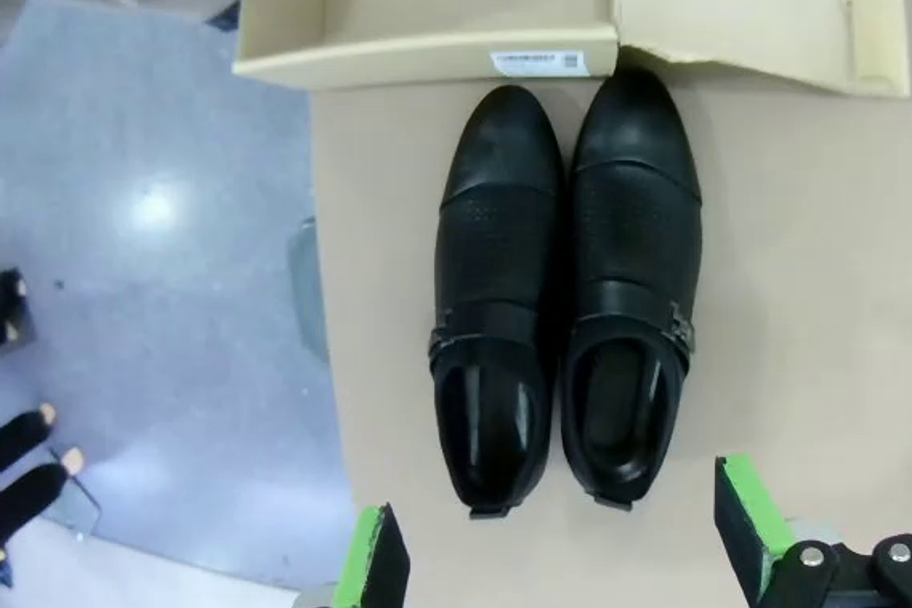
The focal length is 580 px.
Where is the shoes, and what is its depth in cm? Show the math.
Location: (617, 243)
Edge pixels: (437, 286), (693, 301)
Span in the image = sqrt((693 - 437)^2 + (301 - 286)^2) = 256 px
Real span ≈ 16.1 cm
Distance = focal length * real span / span in the image = 580 * 16.1 / 256 = 36.5 cm
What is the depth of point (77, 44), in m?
1.279
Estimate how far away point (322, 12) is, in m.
0.365
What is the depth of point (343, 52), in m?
0.266
